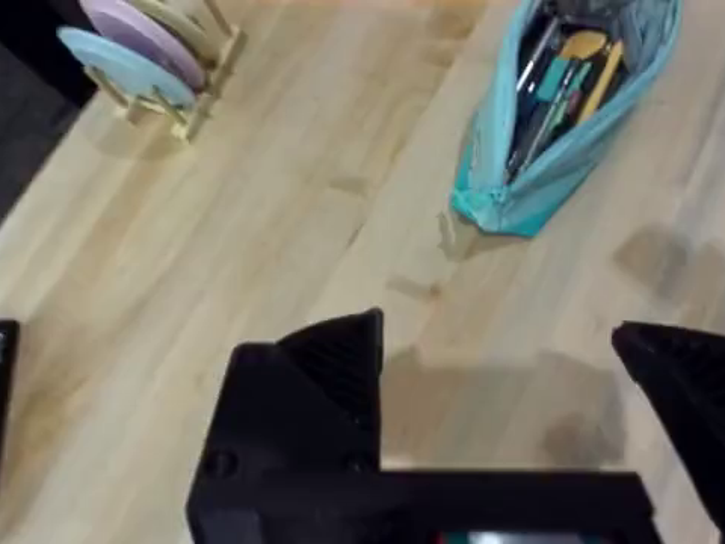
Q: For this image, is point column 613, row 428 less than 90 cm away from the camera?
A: Yes.
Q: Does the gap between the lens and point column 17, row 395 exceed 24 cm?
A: Yes.
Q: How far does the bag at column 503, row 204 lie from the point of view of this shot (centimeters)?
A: ~40.4 cm.
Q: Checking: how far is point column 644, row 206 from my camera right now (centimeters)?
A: ~44.3 cm.
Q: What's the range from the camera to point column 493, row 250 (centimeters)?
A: ~45.4 cm.
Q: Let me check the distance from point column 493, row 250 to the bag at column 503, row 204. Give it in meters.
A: ~0.059 m.
